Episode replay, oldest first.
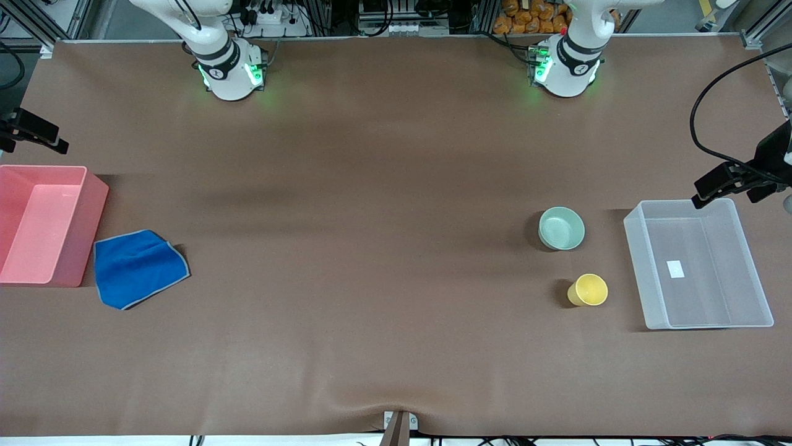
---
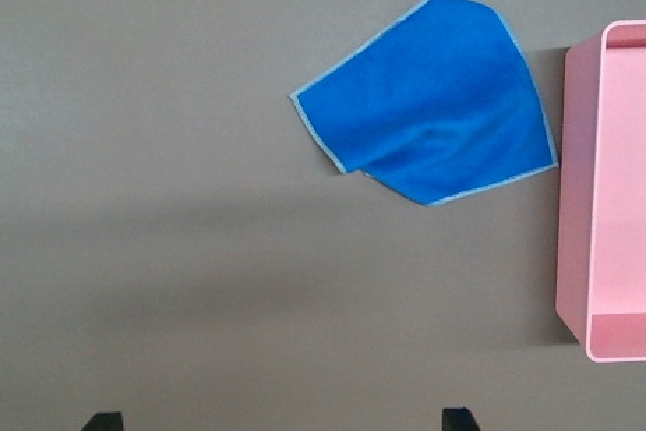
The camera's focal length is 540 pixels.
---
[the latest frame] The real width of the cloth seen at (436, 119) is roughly 228 mm.
